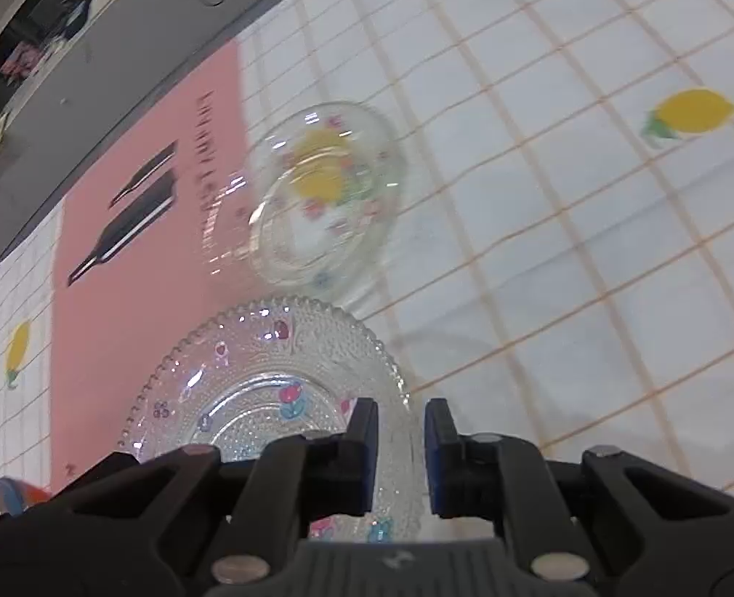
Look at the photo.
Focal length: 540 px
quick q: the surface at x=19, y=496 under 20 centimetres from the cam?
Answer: no
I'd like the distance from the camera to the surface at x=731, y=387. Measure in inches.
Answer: 6.9 inches
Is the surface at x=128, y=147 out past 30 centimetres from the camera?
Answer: yes
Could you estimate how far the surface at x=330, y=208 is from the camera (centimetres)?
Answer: 32.1 centimetres
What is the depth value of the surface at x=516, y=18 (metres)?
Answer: 0.295 metres
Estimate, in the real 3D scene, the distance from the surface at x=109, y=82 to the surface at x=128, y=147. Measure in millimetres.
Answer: 1121 millimetres
